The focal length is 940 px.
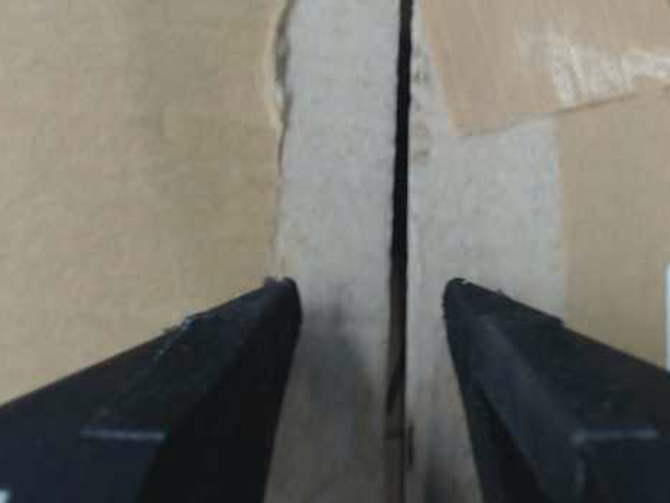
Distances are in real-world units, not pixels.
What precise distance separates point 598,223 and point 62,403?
10.8 centimetres

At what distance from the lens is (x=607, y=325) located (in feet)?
0.536

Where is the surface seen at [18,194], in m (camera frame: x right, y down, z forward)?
(-0.052, -0.009, 0.158)

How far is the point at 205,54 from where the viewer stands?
0.541 ft

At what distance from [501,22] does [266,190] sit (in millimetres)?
50

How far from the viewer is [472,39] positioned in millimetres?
174

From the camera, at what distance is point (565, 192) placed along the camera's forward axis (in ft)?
0.554

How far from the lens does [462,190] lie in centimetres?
17.0

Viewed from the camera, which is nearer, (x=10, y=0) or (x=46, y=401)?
(x=46, y=401)

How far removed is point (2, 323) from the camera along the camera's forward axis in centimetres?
16.5

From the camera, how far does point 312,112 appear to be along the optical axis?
0.572 feet

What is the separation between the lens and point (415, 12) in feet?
0.583

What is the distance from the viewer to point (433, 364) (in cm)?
16.2

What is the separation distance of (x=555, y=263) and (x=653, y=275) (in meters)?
0.018

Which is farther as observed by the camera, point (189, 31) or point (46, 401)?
point (189, 31)

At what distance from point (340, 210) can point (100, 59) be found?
0.160 ft

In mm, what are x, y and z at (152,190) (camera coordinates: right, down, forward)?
(-30, -10, 158)

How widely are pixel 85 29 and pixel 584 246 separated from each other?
9.6 cm

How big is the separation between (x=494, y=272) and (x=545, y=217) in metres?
0.014

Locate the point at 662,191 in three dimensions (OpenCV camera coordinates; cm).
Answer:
(5.9, -1.1, 16.8)
